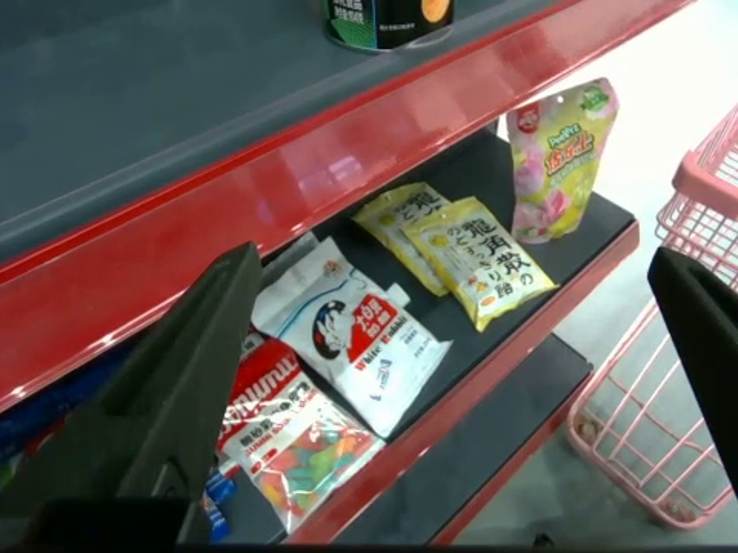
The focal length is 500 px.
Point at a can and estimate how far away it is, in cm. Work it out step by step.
Position in the image: (375, 25)
Edges: (326, 25), (446, 25)
Size in the image = 446 - 326 = 120 px
Actual size: about 5.7 cm
Depth = focal length * actual size / size in the image = 500 * 5.7 / 120 = 23.8 cm
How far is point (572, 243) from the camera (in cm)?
72.0
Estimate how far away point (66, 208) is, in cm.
17.0
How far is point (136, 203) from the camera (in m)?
0.176
